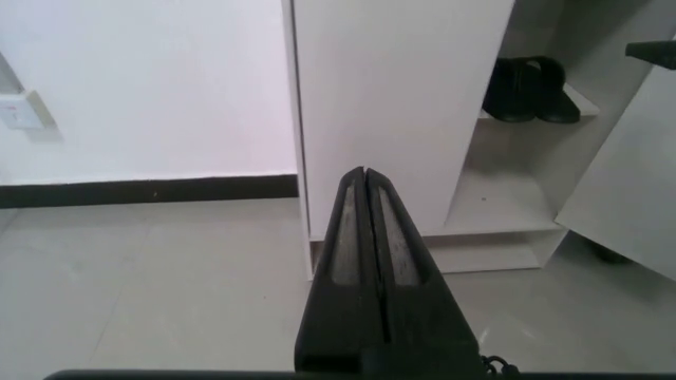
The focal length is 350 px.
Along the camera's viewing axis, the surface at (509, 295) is 500 millimetres out.
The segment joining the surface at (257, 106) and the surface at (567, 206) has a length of 444 millimetres.
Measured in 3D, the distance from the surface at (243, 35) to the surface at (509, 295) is 524 millimetres.
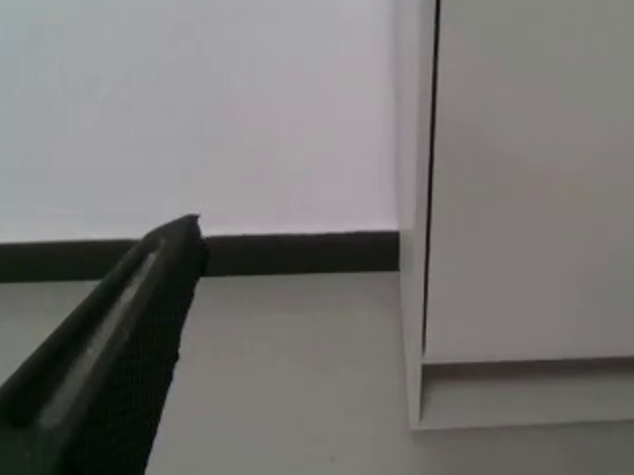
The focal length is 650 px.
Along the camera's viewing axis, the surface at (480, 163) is 332 millimetres out.
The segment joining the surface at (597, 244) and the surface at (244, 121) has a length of 301 millimetres.
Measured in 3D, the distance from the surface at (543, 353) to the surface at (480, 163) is 180 millimetres.
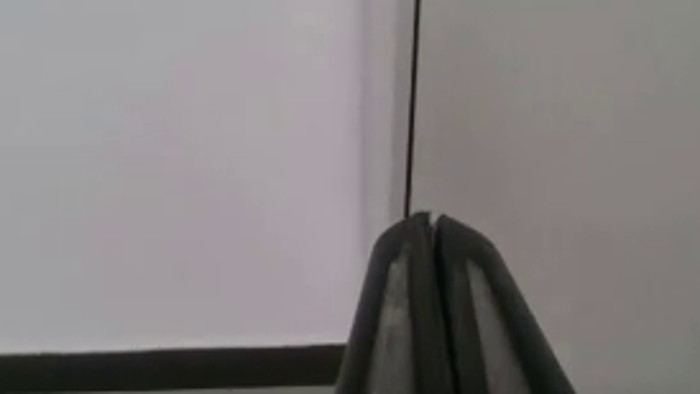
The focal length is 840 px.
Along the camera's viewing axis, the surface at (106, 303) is 647 millimetres out.
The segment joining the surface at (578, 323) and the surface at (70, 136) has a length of 348 millimetres.
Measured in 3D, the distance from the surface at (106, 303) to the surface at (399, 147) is 390 millimetres.
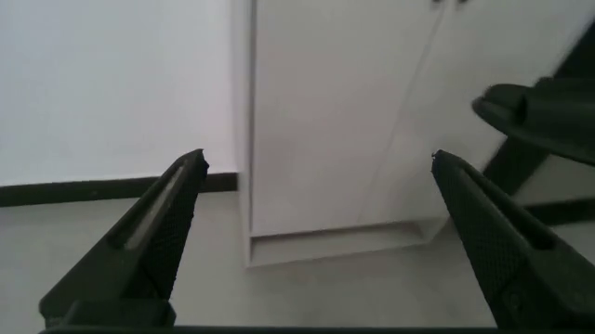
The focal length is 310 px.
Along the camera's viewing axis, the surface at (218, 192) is 638 millimetres out.
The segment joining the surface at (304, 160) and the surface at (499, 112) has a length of 216 millimetres.
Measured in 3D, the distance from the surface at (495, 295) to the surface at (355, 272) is 499 millimetres.
